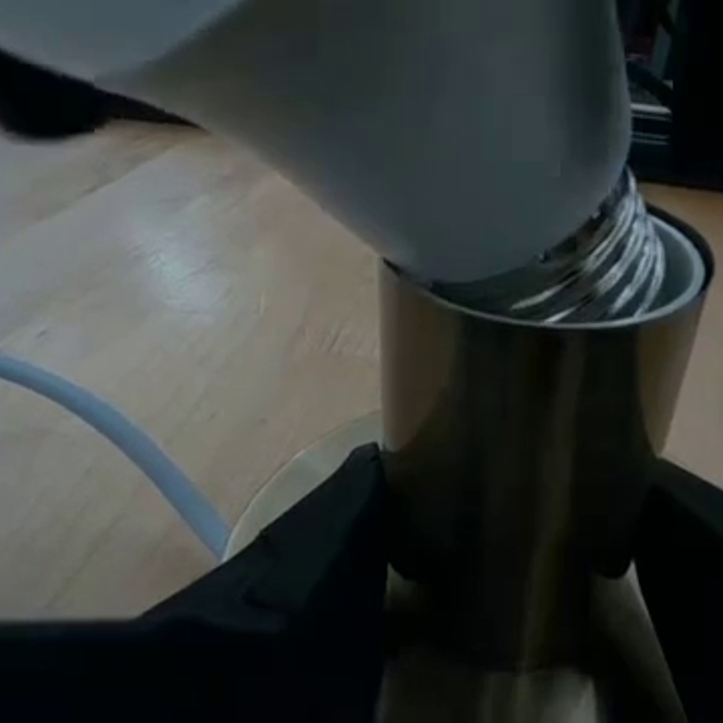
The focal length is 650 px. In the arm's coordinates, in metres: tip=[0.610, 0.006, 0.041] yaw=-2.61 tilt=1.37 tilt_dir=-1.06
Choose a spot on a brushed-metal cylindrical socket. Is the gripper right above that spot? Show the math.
Brushed-metal cylindrical socket: pixel (541, 462)
Going straight down, the gripper lands at: (490, 604)
Error right in the image ≈ -0.003 m
Error up in the image ≈ -0.026 m, after correcting for the viewing angle (in raw pixels, the point is above the landing spot)
Image right, in the arm's axes = (cos(yaw), sin(yaw)) = (cos(-2.61), sin(-2.61)) = (-0.862, -0.507)
Image up, in the arm's axes = (-sin(yaw), cos(yaw)) = (0.507, -0.862)
Move = error right × image right + error up × image up = -0.003 × (-0.862, -0.507) + (-0.026) × (0.507, -0.862) = (-0.011, 0.024) m
Target = tip + move = (0.610, 0.006) + (-0.011, 0.024) = (0.599, 0.030) m
Distance to move = √((-0.011)² + 0.024²) = 0.026 m
Lined up (within 0.02 m)? 0.026 ≥ 0.02, so no
